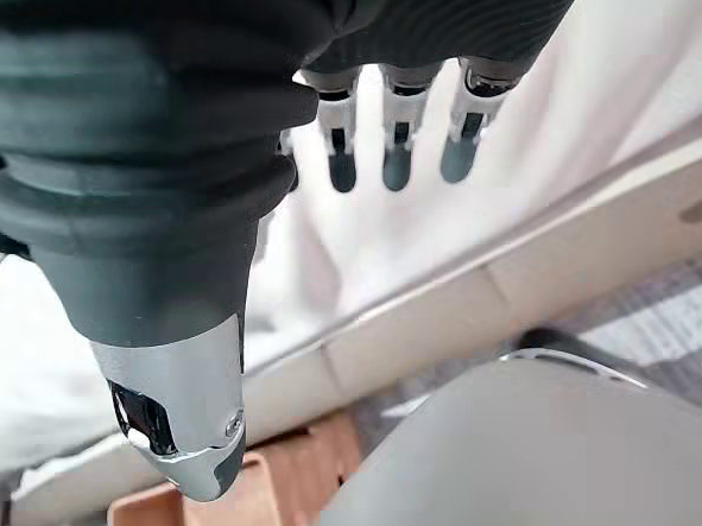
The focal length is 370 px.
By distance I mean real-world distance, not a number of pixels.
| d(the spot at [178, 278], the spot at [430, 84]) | 11.0 centimetres. |
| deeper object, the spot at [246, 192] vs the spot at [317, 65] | The spot at [317, 65]. |
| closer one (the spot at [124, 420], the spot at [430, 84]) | The spot at [124, 420]. |
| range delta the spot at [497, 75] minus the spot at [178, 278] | 5.5 centimetres. |
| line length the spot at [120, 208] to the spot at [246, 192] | 1.8 centimetres. |
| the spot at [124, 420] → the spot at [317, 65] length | 9.1 centimetres. |
